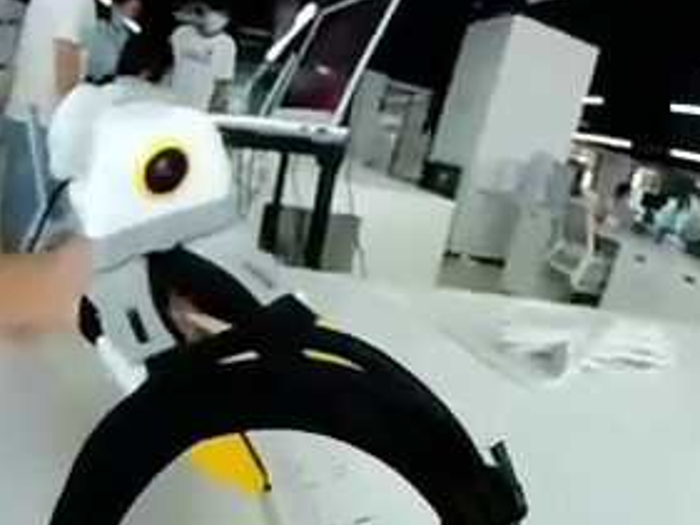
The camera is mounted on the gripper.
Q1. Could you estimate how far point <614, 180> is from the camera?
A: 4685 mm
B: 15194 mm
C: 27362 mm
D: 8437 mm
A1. A: 4685 mm

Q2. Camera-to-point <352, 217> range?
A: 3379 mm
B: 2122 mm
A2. B: 2122 mm

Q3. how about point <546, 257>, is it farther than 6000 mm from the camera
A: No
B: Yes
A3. A: No

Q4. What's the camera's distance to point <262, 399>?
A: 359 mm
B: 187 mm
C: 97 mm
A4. C: 97 mm

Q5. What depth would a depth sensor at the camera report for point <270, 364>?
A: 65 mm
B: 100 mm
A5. B: 100 mm

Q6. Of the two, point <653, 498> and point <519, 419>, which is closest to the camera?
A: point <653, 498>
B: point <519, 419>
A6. A: point <653, 498>

